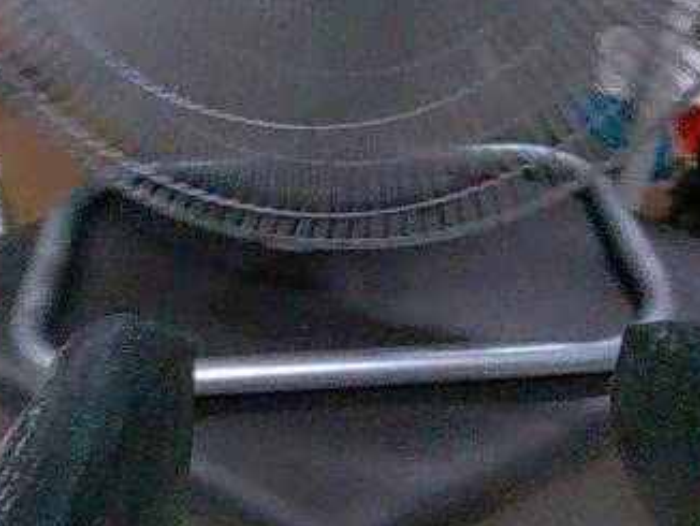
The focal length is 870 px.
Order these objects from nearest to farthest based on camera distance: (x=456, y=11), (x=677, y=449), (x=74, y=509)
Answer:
(x=74, y=509) → (x=677, y=449) → (x=456, y=11)

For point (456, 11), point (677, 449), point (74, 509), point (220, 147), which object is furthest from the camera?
point (220, 147)

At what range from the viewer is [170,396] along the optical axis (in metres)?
0.09

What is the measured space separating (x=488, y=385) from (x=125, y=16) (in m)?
0.30

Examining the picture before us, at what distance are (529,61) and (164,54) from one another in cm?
18.2

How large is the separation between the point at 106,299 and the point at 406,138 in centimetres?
25.3

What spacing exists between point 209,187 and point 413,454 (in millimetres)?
193

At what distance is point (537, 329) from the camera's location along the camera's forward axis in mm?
568

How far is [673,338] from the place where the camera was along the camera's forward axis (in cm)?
8.9

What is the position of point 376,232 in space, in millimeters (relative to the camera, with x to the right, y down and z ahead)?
(15, -17, 502)

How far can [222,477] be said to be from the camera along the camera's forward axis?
1.641ft

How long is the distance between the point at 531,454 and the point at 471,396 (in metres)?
0.05

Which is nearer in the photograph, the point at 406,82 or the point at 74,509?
the point at 74,509

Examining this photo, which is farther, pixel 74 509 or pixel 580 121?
pixel 580 121

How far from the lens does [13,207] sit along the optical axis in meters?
0.98

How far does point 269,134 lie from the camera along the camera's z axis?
0.46m

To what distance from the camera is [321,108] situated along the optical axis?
0.45 metres

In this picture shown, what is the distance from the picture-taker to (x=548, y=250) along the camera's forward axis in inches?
24.79

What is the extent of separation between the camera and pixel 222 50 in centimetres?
43.5

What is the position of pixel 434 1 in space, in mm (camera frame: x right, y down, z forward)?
(39, -120, 404)

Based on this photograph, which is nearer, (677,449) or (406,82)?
(677,449)

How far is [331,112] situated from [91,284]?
0.812 ft

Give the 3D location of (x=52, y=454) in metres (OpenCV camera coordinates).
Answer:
(-0.023, 0.015, 0.067)
